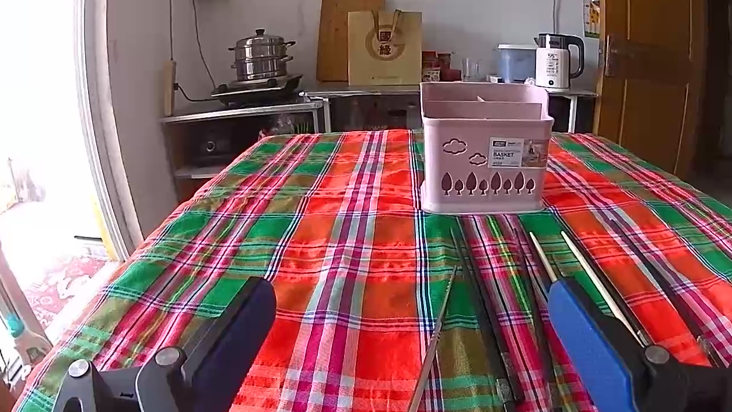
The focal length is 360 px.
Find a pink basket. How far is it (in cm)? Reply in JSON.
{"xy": [487, 135], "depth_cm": 37.9}
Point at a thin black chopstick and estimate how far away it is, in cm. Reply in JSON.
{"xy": [503, 388], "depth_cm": 18.2}
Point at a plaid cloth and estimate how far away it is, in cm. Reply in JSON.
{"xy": [315, 214], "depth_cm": 40.0}
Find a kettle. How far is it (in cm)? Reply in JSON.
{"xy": [552, 59], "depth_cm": 131.1}
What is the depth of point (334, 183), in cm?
48.8
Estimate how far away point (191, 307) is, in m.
0.243
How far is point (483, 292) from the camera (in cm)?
27.7
